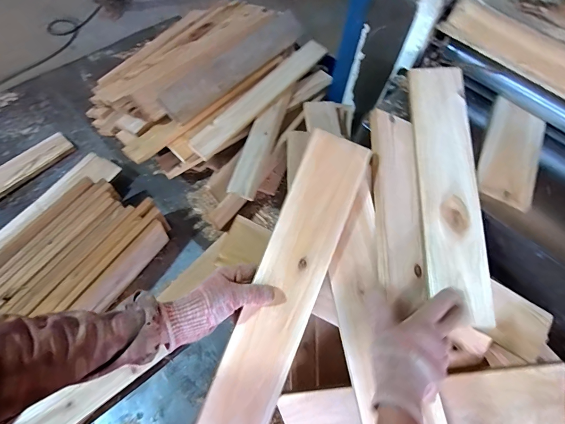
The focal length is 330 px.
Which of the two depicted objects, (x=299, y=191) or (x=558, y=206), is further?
(x=558, y=206)

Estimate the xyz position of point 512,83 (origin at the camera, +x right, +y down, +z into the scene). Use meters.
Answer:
(0.407, -0.227, 0.585)

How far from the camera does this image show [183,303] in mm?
409

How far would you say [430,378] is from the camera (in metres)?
0.386

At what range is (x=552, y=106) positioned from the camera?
0.564 metres

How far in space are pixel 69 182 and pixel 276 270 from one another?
556 mm

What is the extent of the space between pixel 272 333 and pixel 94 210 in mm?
455

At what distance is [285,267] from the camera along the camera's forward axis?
0.453m

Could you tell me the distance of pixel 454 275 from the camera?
1.626 ft

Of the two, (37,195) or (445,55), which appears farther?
(37,195)

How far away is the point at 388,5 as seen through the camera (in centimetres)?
62.0

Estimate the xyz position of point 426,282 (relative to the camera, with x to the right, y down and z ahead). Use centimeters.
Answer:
(21.4, 10.5, 49.1)

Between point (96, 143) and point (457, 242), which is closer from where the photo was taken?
point (457, 242)

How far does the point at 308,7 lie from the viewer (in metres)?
2.178

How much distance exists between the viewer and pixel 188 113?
0.747 meters

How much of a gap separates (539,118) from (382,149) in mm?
345

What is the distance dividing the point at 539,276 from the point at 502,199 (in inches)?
5.22

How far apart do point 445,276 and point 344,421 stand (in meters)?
0.274

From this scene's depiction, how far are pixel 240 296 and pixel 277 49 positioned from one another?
2.200 feet

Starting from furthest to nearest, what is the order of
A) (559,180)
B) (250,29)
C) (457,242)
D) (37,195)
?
(250,29) → (37,195) → (559,180) → (457,242)

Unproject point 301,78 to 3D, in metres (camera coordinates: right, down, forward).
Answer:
(0.050, -0.352, 0.872)

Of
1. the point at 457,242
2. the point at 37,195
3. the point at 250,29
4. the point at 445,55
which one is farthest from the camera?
the point at 250,29

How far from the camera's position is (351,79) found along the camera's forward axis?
772 mm
